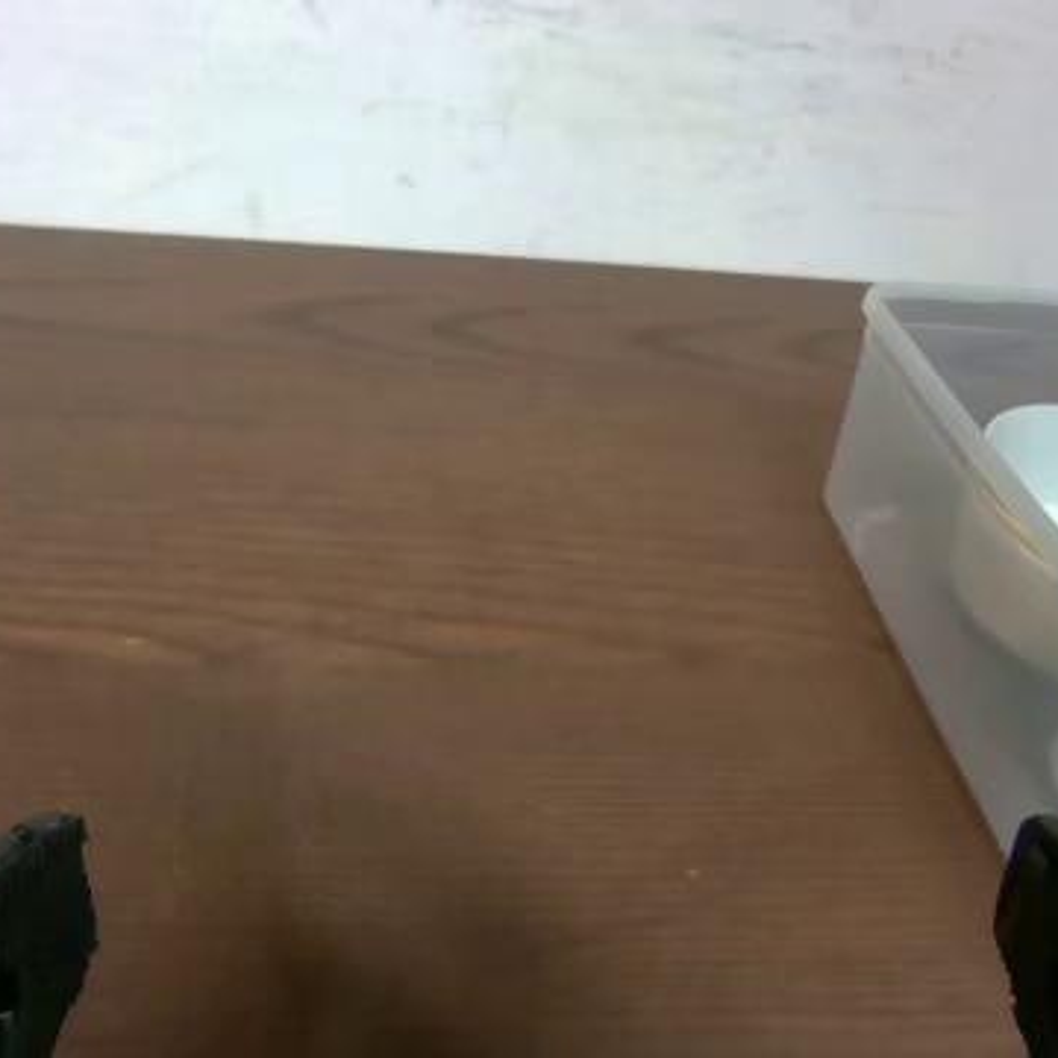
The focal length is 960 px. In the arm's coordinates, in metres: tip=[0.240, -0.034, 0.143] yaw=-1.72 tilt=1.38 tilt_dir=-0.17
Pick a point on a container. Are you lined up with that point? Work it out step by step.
Container: at (974, 354)
Where the gripper would land if it went straight down: below the picture
Offset right in the picture ≈ 0.193 m
Offset up in the picture ≈ 0.299 m
Picture right, in the arm's axes = (cos(yaw), sin(yaw)) = (cos(-1.72), sin(-1.72)) = (-0.149, -0.989)
Picture up, in the arm's axes = (-sin(yaw), cos(yaw)) = (0.989, -0.149)
Move = offset right · picture right + offset up · picture up = 0.193 · (-0.149, -0.989) + 0.299 · (0.989, -0.149) = (0.267, -0.235) m
Goal = tip + move = (0.240, -0.034) + (0.267, -0.235) = (0.507, -0.269) m
Length of the move = √(0.267² + (-0.235)²) = 0.356 m
Lined up (within 0.02 m)? 0.356 ≥ 0.02, so no
